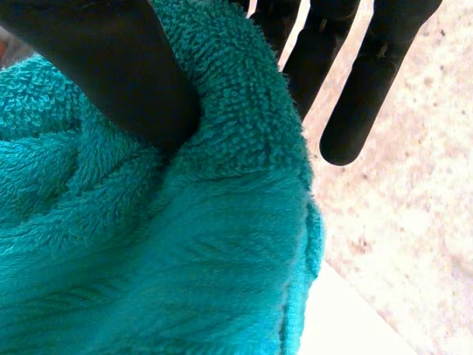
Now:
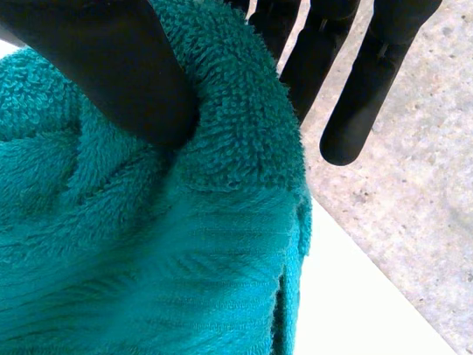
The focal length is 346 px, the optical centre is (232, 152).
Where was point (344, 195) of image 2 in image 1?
[343, 245]
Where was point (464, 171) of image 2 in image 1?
[461, 218]
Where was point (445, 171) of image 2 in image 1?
[441, 219]
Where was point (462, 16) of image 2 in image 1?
[441, 67]
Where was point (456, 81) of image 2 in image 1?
[443, 129]
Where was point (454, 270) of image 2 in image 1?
[463, 321]
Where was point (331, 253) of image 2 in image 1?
[335, 309]
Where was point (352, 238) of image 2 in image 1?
[355, 290]
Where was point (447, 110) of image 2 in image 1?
[436, 157]
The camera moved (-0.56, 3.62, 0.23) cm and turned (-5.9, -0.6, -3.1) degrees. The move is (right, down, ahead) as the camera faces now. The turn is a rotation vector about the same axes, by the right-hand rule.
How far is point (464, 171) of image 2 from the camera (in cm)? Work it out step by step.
Match in image 1: (461, 218)
Lens distortion: small
With the camera's turn undone = (461, 218) rotated by (5.9, 0.6, 3.1) degrees = (460, 194)
Parallax in y = 194 - 171 = 23 px
Pixels from centre = 194 - 152 = 42 px
Depth = (focal length · move down - pixels from centre · move ahead) / parallax = (346 · 3.62 - 42 · 0.23) / 23 = (1252.52 - 9.66) / 23 = 1242.86 / 23 = 54.0 cm
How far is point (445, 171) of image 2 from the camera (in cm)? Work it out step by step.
Match in image 1: (441, 219)
Lens distortion: small
With the camera's turn undone = (441, 219) rotated by (5.9, 0.6, 3.1) degrees = (440, 194)
Parallax in y = 194 - 171 = 23 px
Pixels from centre = 194 - 152 = 42 px
Depth = (focal length · move down - pixels from centre · move ahead) / parallax = (346 · 3.62 - 42 · 0.23) / 23 = (1252.52 - 9.66) / 23 = 1242.86 / 23 = 54.0 cm
